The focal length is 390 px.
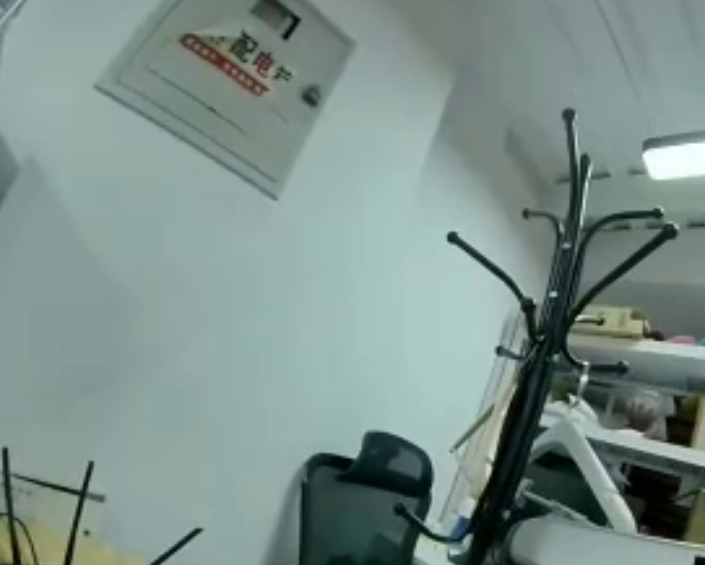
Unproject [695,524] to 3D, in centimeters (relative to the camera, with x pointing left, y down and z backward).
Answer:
(-137.6, 86.7, -104.5)

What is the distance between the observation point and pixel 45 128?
0.67 meters

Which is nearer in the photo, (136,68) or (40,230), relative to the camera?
(40,230)

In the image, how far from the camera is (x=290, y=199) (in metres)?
1.02

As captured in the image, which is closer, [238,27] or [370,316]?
[238,27]

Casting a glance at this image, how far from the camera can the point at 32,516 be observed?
0.56 meters

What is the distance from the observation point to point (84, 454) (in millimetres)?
663

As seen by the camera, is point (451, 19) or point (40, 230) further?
point (451, 19)

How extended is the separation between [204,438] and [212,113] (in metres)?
0.76

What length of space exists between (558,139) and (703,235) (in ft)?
3.77

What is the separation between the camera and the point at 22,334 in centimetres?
62.2

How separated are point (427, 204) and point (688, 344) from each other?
51.61 inches

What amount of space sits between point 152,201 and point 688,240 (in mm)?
2905

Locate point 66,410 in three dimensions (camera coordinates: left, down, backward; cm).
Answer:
(57.8, 22.9, -65.5)

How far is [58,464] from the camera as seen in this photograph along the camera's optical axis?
2.057 ft

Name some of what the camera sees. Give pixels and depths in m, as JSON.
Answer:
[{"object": "rack", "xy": [542, 371], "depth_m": 0.551}]

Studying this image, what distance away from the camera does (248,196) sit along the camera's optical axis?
947 mm

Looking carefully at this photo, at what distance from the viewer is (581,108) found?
1.88m
